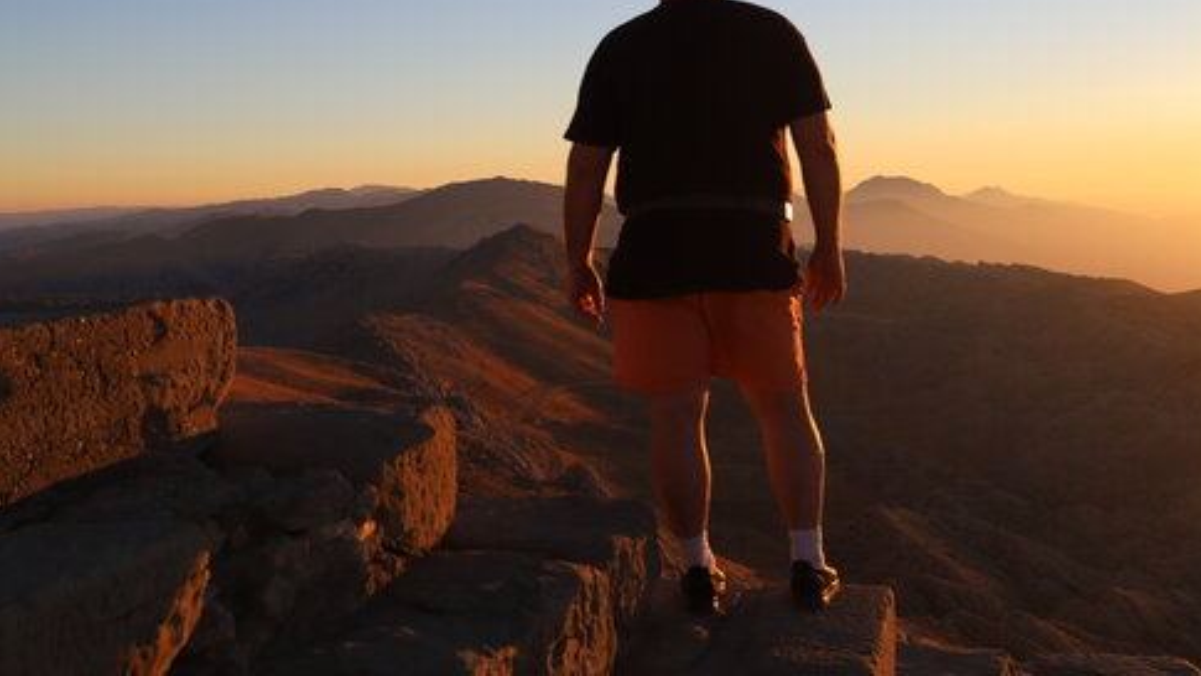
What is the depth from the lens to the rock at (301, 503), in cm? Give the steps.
Edges: (260, 512), (354, 489)
True span across the line of sight ≈ 23.6 cm
Apparent span = √((354 − 260)² + (512 − 489)²) = 97 px
Focal length ≈ 1040 px
Depth = focal length × true span ÷ apparent span = 1040 × 23.6 ÷ 97 = 253.0 cm
